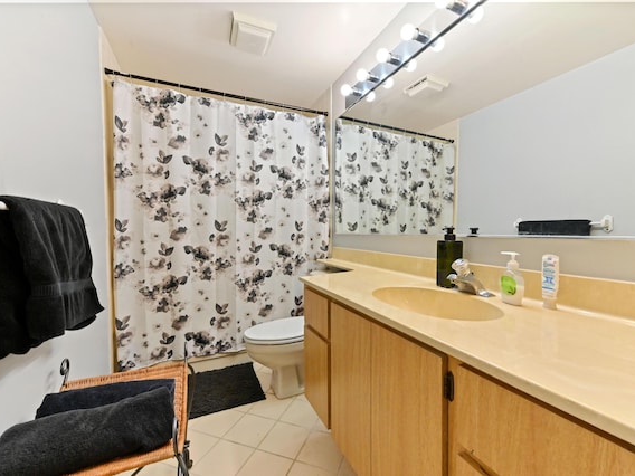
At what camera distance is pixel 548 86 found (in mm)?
876

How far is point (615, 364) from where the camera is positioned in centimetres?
48

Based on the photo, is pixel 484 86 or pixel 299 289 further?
pixel 299 289

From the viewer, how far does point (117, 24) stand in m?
1.58

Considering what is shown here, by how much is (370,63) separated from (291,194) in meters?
1.03

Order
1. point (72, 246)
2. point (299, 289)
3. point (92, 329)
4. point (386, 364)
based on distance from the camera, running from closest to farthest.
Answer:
point (386, 364) < point (72, 246) < point (92, 329) < point (299, 289)

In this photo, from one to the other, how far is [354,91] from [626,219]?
1.60 metres

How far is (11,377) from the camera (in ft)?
2.62

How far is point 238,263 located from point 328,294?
1.11 m

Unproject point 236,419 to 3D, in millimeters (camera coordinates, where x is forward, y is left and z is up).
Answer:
(1518, 431, -973)

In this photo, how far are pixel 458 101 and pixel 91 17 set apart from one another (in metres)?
1.87

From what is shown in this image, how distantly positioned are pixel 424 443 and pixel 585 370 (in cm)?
38

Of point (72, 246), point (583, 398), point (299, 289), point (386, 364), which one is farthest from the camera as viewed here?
point (299, 289)

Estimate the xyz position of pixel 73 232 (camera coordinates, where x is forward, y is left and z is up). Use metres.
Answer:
(1.00, 0.85, 0.02)

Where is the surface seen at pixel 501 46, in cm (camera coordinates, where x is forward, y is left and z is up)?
(104, -70, 73)

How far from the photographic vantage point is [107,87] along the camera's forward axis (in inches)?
69.2

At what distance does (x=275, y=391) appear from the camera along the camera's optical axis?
1719mm

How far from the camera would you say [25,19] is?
0.93 m

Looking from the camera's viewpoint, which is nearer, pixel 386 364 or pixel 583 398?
pixel 583 398

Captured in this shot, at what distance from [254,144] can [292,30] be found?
0.75m

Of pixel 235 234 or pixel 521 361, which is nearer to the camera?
pixel 521 361

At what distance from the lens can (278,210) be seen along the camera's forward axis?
2.17 meters

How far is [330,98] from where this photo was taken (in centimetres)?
227
